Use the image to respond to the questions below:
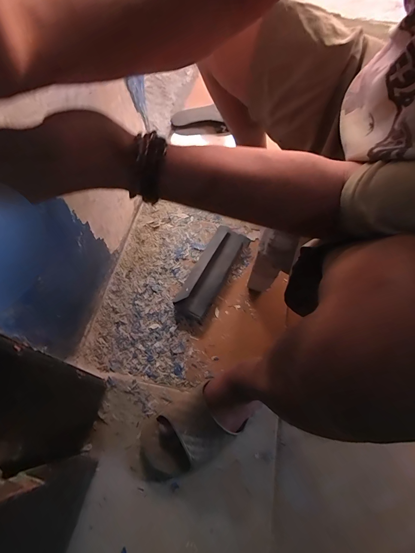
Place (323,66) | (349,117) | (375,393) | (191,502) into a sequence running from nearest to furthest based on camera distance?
(375,393) < (349,117) < (323,66) < (191,502)

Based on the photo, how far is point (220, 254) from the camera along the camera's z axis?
65.6 centimetres

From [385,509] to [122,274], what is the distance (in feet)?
2.232

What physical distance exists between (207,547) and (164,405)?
0.214m

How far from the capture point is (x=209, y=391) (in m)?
0.478

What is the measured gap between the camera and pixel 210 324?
61.0 cm

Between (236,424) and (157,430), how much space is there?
13.4 cm

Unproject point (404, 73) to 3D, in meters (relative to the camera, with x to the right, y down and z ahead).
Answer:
(0.154, -0.159, 0.225)

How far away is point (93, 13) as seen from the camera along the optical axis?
0.152 m

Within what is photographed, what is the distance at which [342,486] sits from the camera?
1.961 ft

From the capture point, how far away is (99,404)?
50.7cm

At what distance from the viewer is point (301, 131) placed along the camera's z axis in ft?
1.393

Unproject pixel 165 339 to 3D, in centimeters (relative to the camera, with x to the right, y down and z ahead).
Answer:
(-8.7, 13.0, 58.9)

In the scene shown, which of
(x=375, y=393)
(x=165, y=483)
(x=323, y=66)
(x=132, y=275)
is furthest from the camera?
(x=132, y=275)

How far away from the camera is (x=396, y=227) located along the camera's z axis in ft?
0.689

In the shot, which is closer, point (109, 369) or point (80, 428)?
point (80, 428)

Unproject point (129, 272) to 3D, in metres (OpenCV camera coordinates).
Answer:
(-0.178, -0.008, 0.655)

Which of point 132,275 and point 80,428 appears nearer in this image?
point 80,428

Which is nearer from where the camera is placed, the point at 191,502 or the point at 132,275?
the point at 191,502

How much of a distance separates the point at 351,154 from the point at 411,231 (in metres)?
0.128

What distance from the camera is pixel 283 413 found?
0.287m

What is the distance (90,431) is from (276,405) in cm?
35.7

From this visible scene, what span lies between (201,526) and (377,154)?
0.582m
